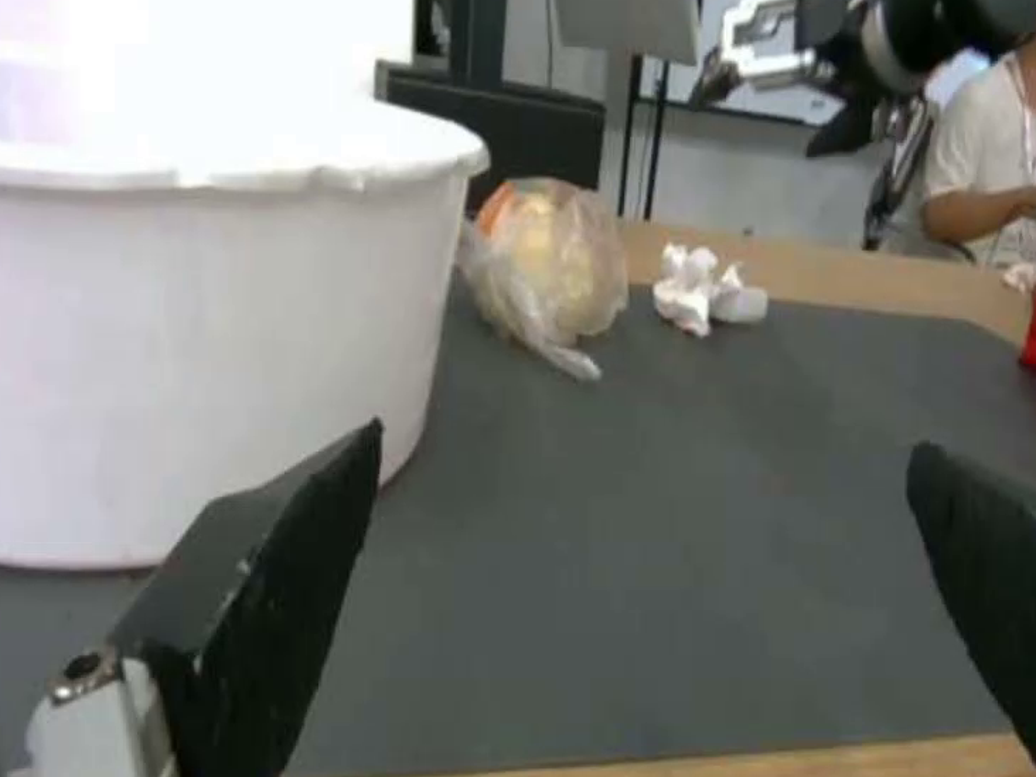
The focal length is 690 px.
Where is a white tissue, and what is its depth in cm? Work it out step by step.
Pixel: (687, 295)
Edges: (663, 269), (753, 323)
Apparent size = √((753 - 663)² + (323 - 269)²) = 105 px
Physical size ≈ 7.3 cm
Depth = focal length · physical size / apparent size = 690 · 7.3 / 105 = 48.0 cm
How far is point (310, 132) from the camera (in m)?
0.319
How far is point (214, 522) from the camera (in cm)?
9.2
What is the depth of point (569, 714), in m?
0.185
